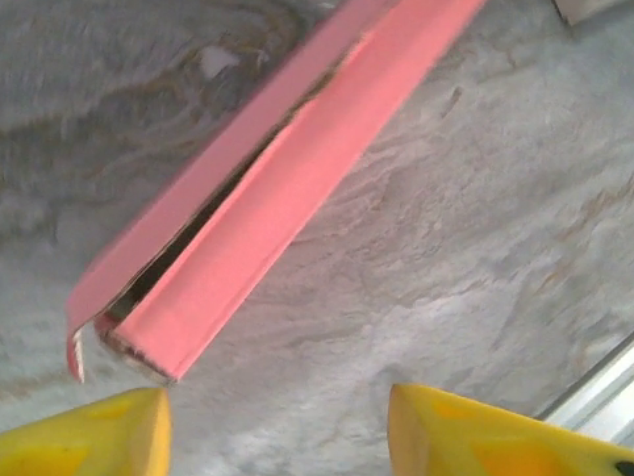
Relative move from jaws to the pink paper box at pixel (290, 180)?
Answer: right by 0.004 m, up by 0.019 m and forward by 0.067 m
